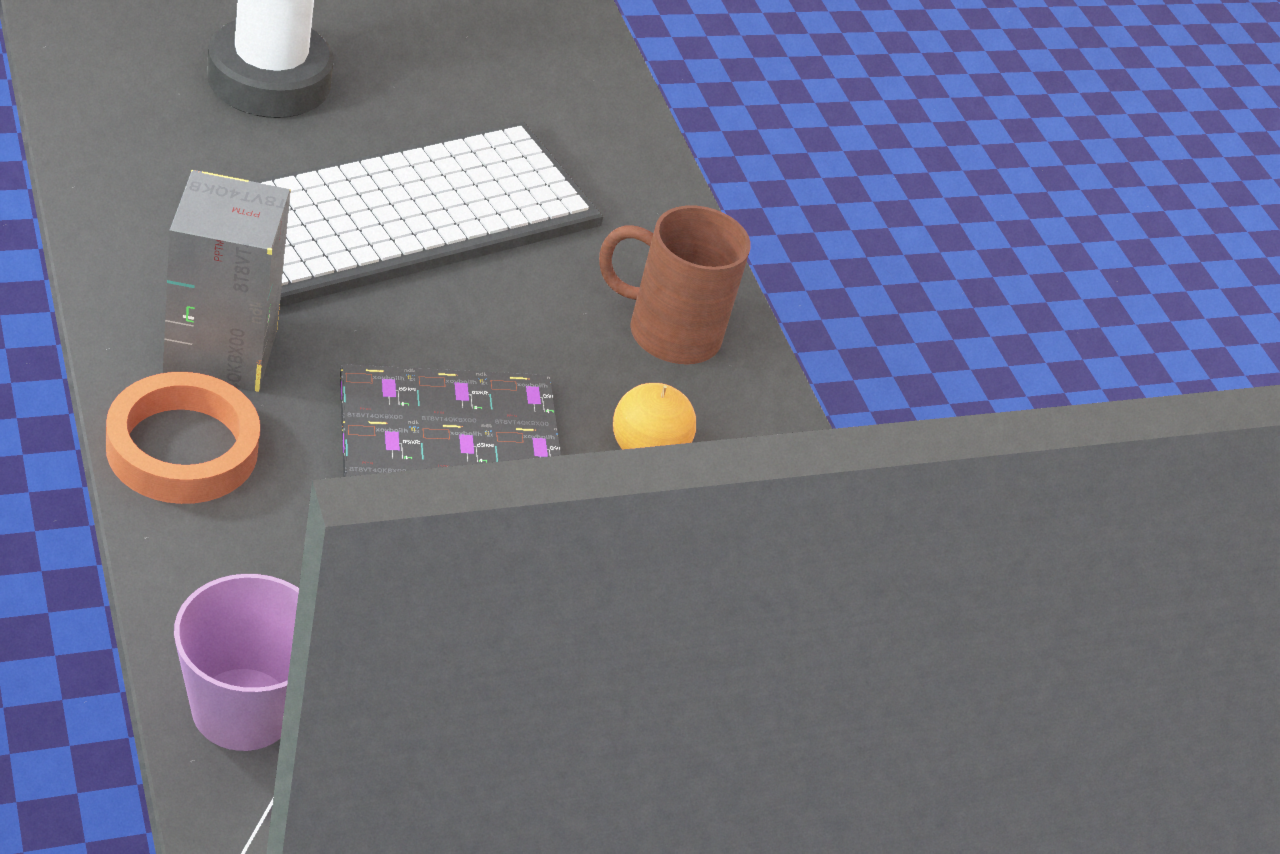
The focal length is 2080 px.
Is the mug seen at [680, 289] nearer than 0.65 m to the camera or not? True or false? false
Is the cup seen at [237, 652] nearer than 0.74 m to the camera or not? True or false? false
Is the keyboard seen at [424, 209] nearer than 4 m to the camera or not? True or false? true
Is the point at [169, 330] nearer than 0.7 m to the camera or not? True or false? false
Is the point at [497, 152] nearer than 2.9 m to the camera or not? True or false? true
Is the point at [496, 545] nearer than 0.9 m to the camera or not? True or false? true
